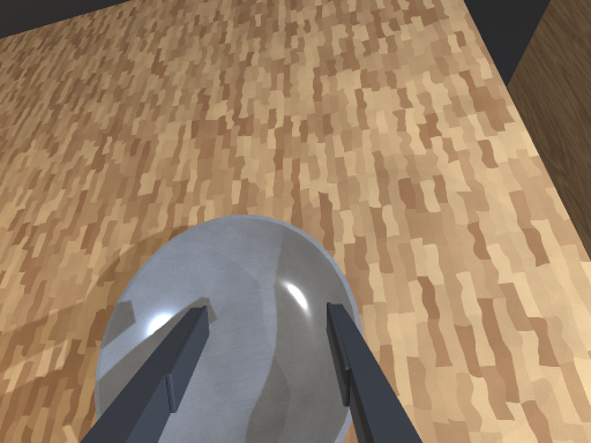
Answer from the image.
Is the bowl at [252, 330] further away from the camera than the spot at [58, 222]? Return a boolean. False
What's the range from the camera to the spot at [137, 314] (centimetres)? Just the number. 21.0
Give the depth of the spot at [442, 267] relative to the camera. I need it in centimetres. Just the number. 21.3
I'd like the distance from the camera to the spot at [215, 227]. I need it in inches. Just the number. 8.6
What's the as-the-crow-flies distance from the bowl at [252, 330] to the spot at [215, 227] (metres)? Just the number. 0.084
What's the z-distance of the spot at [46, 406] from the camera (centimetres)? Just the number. 23.4
